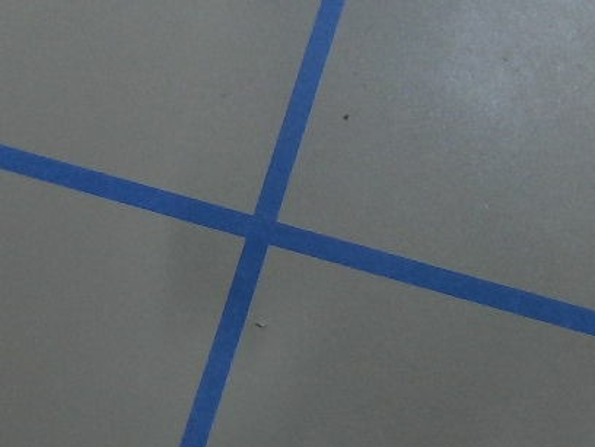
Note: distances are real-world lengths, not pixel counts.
Straight-line distance, pixel [29, 424] to pixel [317, 222]? No need to be exact. Answer: about 14 centimetres
From the camera, how far is pixel [133, 212]? No need to be exact. Answer: about 29 centimetres
I want to know how far pixel [5, 189] is from pixel [133, 212]. No need to be exact. Answer: about 6 centimetres
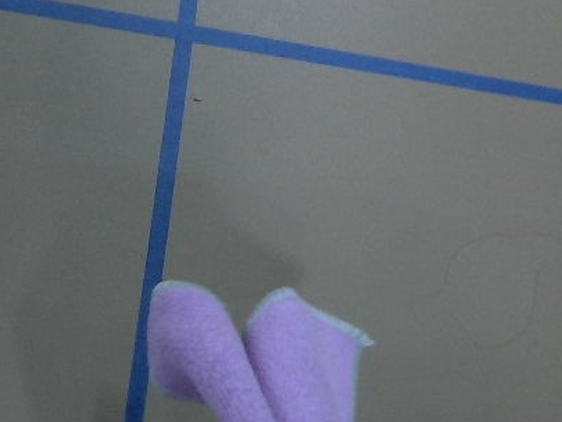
Straight-line distance, pixel [561, 7] to pixel [503, 396]? No need to be exact. Answer: about 25 centimetres
From the camera, how far is pixel [50, 39]? No need to be exact. Answer: about 35 centimetres
I want to know how far pixel [120, 82] is from pixel [451, 412]. No need to be exact. Answer: about 27 centimetres
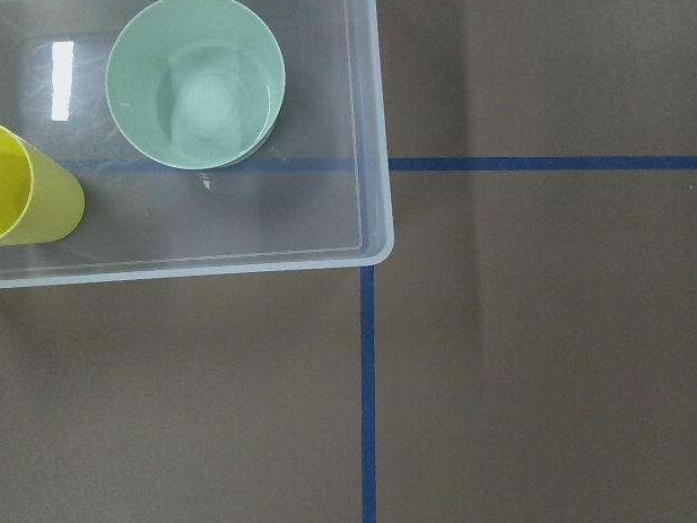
Straight-line distance, pixel [234, 67] to pixel [290, 53]? No need to be exact. Answer: about 4 centimetres
From the camera, how far is pixel [528, 445]? No need to be exact. Answer: about 38 centimetres
I want to know how far pixel [566, 156] is from pixel [672, 295]. No need to be exact. Answer: about 13 centimetres
